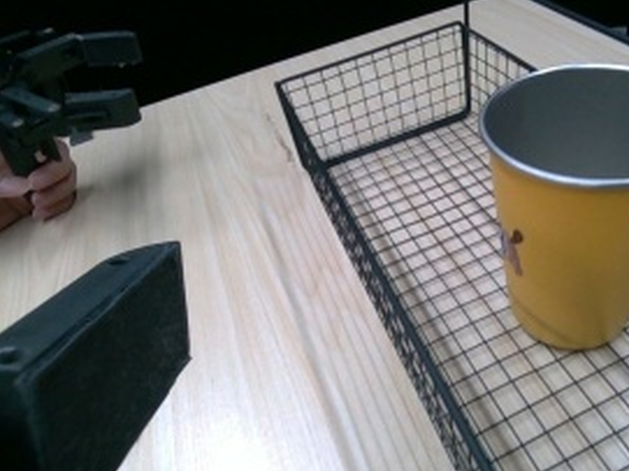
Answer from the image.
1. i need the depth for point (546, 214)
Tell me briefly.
Maybe 17.3 cm.
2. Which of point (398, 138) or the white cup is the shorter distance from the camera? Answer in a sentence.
I'd need a view that shows the white cup, and this one doesn't.
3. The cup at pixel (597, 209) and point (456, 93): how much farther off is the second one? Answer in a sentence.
The gap is 27.6 cm.
